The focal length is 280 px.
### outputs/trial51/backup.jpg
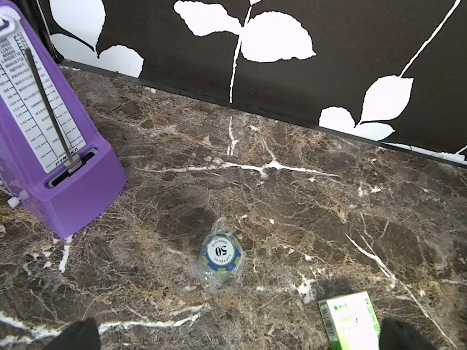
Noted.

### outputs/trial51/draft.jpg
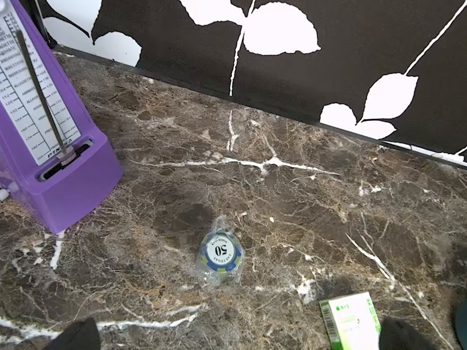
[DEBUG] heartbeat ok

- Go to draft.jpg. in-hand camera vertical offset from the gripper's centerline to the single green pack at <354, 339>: 6.9 inches down.
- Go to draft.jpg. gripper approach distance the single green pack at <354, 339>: 4.6 inches.
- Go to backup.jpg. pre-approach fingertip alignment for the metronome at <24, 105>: 6.6 inches to the left, 1.4 inches up.
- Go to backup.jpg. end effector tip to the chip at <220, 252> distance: 7.3 inches.
